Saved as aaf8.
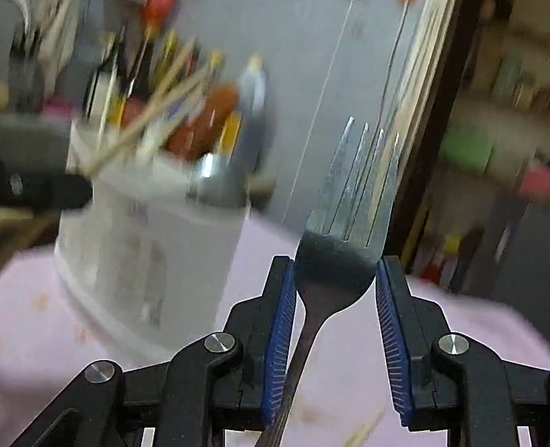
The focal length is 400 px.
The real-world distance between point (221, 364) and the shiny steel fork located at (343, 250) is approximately 56 mm.
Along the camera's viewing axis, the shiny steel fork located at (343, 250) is 121 mm out.
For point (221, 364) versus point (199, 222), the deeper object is point (199, 222).
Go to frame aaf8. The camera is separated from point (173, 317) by 248 mm.
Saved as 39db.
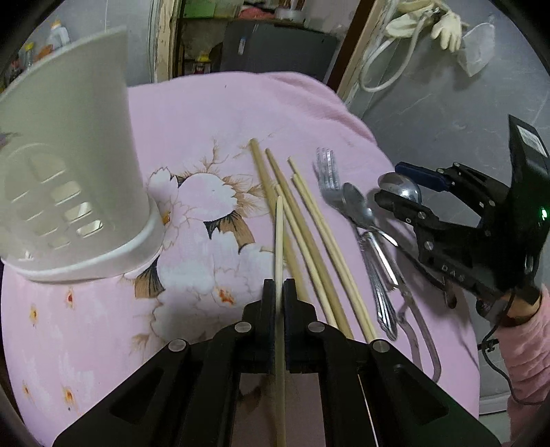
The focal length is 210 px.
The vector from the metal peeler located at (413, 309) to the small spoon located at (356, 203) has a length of 106 mm.
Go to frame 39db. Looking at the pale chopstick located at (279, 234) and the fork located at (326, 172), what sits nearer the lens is the pale chopstick.
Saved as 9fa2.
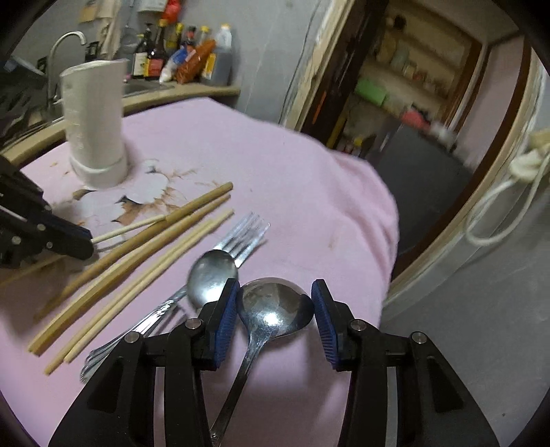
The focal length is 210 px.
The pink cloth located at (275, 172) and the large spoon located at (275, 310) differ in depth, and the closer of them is the large spoon.
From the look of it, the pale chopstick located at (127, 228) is 150 mm from the camera.
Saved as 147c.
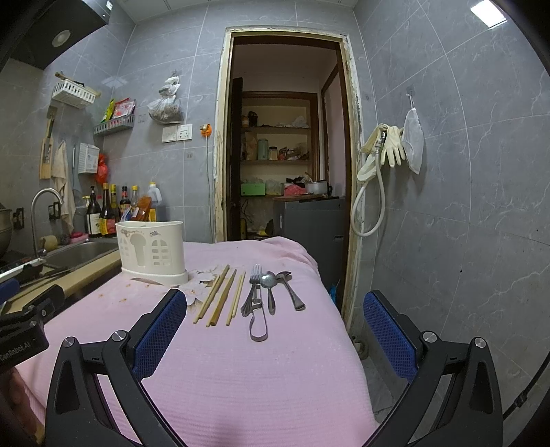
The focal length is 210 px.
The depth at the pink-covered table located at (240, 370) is 195 mm.
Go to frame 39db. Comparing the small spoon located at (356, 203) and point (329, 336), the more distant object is the small spoon located at (356, 203).
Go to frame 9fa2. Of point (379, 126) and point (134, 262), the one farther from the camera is point (379, 126).
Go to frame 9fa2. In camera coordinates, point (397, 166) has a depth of 851 mm.
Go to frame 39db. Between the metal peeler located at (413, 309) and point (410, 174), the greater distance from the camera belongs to point (410, 174).
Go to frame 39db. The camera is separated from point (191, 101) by 230 mm.
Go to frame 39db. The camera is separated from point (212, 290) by 121 mm.
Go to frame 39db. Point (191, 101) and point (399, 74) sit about 779 mm from each other.
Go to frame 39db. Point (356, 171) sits 221 mm from the camera.
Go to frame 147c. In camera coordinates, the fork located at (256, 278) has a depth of 459 mm.
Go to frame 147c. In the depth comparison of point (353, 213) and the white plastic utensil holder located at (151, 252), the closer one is the white plastic utensil holder located at (151, 252).
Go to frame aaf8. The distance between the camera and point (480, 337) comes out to 375 mm.
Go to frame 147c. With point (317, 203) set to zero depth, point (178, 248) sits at -996 mm.
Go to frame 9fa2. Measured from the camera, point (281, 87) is 599 mm away.
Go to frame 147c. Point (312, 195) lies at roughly 1452 mm from the camera.
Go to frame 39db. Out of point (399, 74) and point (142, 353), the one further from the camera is point (399, 74).
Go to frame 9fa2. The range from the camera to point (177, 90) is 487 mm.
